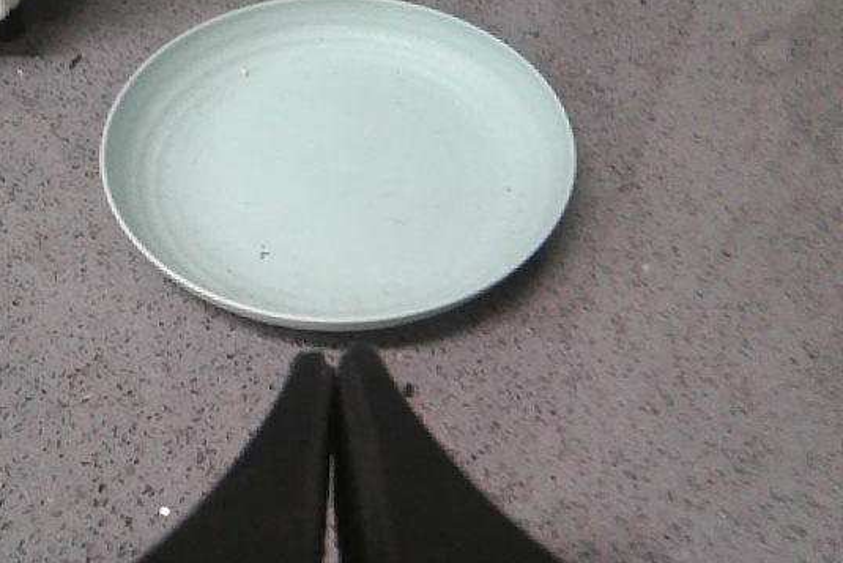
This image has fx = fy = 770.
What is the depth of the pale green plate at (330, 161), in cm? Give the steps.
Real size: about 19.6 cm
Edge pixels: (101, 163), (574, 163)
Apparent size = 574 - 101 = 473 px
Distance = focal length * real size / apparent size = 770 * 19.6 / 473 = 31.9 cm
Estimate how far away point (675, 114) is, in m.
0.38
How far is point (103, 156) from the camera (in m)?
0.32
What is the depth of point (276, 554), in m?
0.07
